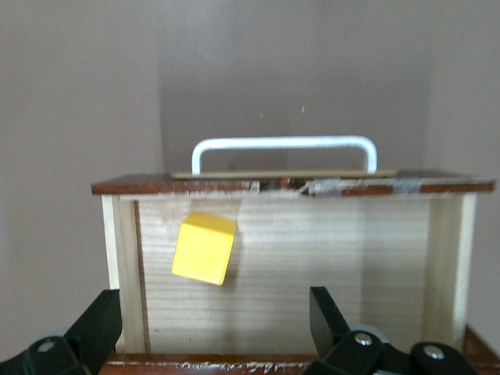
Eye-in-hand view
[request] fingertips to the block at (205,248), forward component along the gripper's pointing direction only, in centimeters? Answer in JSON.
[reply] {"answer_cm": 12.4}
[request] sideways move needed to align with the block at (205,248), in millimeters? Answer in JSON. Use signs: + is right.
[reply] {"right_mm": -16}
